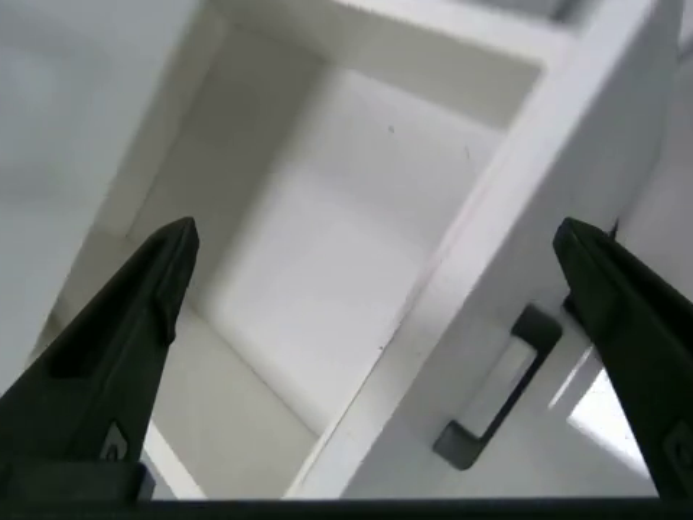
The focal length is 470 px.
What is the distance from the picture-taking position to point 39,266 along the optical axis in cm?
30.5

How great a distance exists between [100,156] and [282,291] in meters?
0.219

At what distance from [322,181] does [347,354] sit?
0.168 m

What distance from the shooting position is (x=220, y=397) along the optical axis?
0.407 m

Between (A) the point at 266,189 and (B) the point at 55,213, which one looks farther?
(A) the point at 266,189

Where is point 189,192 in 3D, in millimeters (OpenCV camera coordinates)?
(-177, -75, 537)

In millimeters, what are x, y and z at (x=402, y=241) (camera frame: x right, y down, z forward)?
(49, -15, 422)

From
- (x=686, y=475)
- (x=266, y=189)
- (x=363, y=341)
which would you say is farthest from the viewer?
(x=266, y=189)

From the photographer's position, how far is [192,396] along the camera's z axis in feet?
1.278

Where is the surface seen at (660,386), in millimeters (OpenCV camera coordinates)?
(60, 24, 90)

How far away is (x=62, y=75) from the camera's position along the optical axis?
26.4cm

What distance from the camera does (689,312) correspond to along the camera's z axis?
9.2 centimetres

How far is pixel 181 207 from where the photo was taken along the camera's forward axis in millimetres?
540

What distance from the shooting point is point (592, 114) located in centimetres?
19.6

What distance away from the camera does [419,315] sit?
0.208 meters

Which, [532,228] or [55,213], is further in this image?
[55,213]

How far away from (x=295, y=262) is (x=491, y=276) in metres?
0.287

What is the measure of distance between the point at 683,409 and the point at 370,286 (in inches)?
13.64

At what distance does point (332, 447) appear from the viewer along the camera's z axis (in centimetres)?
21.9

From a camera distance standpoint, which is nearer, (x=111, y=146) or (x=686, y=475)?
(x=686, y=475)

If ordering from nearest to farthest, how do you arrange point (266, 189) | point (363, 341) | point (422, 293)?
point (422, 293), point (363, 341), point (266, 189)

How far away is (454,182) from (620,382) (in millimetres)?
318

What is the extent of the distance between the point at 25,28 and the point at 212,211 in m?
0.288
